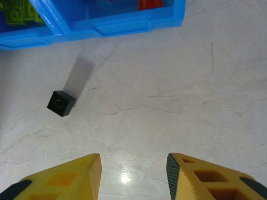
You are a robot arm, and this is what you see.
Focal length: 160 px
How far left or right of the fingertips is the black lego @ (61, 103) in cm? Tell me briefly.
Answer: 11.4 cm to the left, more or less.
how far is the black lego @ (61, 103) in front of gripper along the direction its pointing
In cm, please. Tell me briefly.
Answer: About 16.3 cm, forward only.
